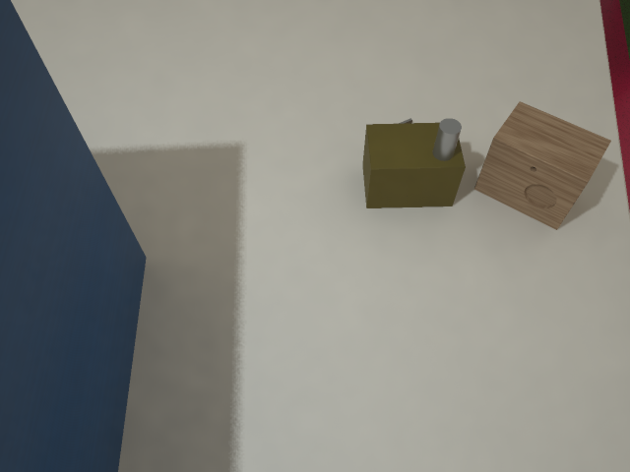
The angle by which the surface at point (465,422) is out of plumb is 90 degrees.
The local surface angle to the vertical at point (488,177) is 0 degrees.
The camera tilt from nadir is 33 degrees.
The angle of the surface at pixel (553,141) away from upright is 90 degrees.
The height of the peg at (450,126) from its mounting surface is 1 in.
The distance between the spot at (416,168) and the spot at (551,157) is 3 in.
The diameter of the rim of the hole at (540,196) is 1 in.
